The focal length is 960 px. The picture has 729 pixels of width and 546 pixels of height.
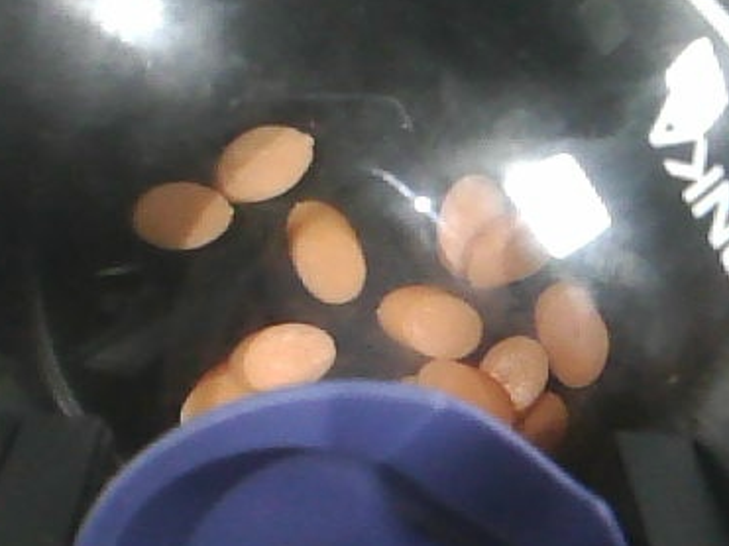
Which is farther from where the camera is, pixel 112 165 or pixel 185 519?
pixel 112 165

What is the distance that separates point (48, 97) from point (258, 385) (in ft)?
0.266

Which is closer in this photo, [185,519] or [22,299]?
[185,519]

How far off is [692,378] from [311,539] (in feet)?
0.428

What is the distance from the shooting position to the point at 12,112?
18.9cm

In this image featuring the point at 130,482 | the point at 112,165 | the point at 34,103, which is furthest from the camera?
the point at 112,165

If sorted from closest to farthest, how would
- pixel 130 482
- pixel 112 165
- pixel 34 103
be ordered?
pixel 130 482 → pixel 34 103 → pixel 112 165

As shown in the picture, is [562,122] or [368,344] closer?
[562,122]

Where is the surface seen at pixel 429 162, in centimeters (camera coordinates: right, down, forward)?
(1.5, -2.6, 22.3)

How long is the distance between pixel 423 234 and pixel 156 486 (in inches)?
5.69

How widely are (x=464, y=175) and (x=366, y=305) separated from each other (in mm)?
38

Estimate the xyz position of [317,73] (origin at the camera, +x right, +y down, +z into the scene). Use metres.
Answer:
(-0.011, -0.045, 0.215)

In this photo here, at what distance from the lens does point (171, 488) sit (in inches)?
3.54

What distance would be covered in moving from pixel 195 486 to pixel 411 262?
0.141 m

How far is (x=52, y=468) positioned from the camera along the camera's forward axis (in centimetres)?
9.7

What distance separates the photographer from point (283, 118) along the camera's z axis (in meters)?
0.220

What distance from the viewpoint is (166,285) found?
0.229 metres

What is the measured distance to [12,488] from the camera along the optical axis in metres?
0.094

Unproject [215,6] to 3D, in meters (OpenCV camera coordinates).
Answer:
(-0.031, -0.054, 0.198)

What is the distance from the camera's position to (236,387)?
23.0cm

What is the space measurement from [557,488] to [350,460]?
20 mm

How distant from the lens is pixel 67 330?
221 millimetres

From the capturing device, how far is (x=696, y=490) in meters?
0.100
